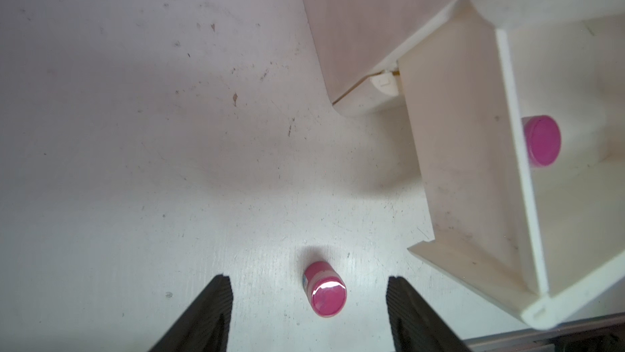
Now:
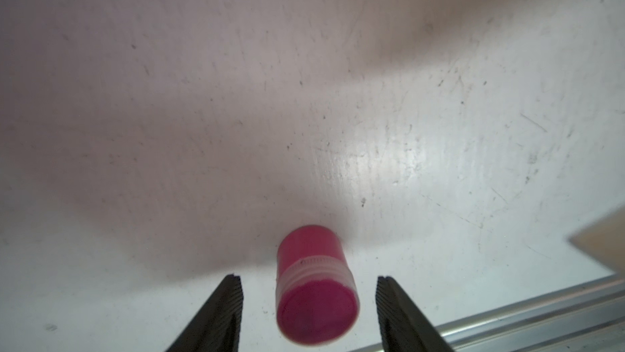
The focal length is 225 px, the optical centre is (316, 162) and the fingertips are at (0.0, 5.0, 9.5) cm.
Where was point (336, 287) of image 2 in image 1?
[338, 285]
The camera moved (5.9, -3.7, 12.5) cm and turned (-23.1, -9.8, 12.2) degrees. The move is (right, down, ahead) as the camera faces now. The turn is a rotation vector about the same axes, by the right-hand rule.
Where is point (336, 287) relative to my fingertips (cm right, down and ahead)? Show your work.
Same point in image 1: (338, 285)
Lens distortion: small
With the camera's turn undone = (338, 285) rotated by (23.1, 9.8, -12.2) degrees = (388, 176)
Disparity in y = 176 - 287 = -111 px
Pixels from centre = 176 - 162 = 14 px
Depth = (focal length * move down - pixels from centre * move ahead) / disparity = (225 * (-3.7) - 14 * 12.5) / (-111) = (-832.5 - 175) / (-111) = -1007.5 / (-111) = 9.1 cm
Right of the camera ~ 0.8 cm
Down from the camera ~ 4.7 cm
From the fingertips = (right, down, depth) - fingertips = (0.8, 4.7, 9.1) - (0.0, 5.0, 9.5) = (0.8, -0.3, -0.4) cm
If I closed now, would that point be between the fingertips? yes
